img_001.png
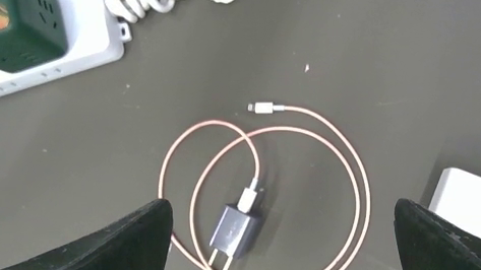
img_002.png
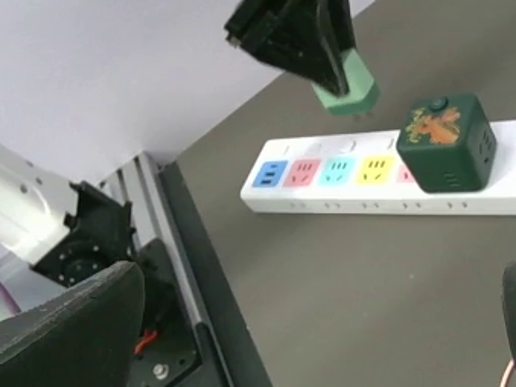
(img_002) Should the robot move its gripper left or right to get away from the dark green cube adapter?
left
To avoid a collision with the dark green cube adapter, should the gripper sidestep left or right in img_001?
right
